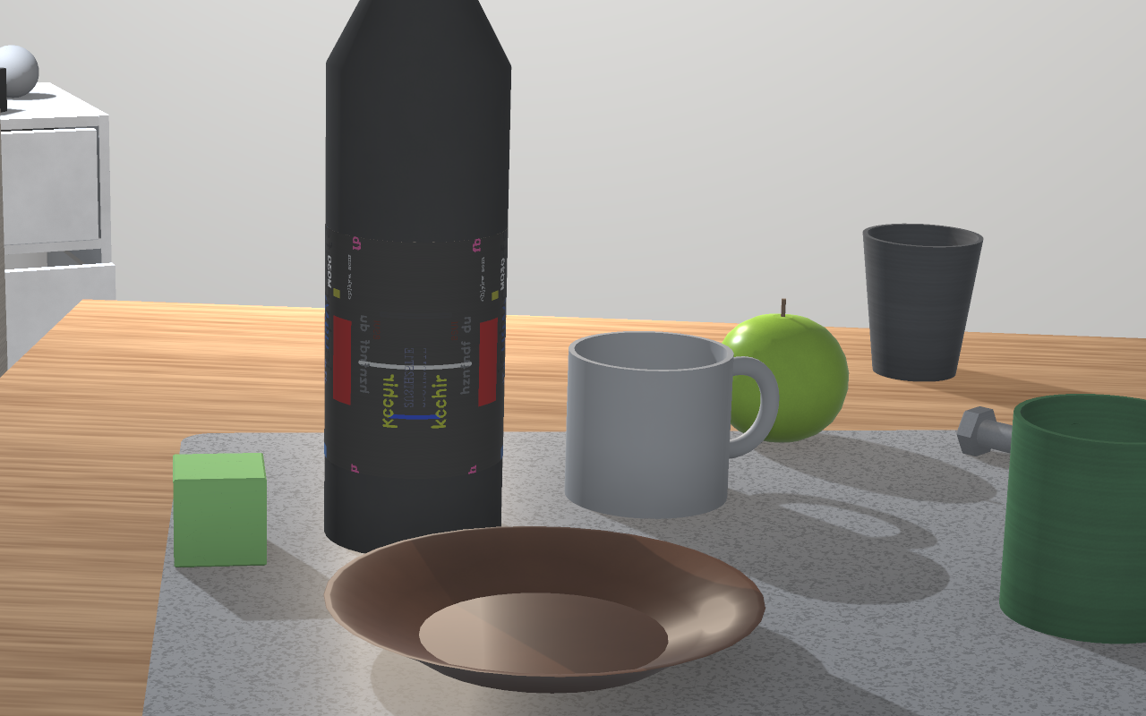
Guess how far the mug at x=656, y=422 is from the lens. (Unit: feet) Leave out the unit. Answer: 4.1
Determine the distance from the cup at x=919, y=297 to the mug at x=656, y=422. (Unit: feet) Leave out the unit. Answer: 1.1
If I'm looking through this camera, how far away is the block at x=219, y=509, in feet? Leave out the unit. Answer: 3.8
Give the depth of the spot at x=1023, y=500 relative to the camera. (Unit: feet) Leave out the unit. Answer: 3.6
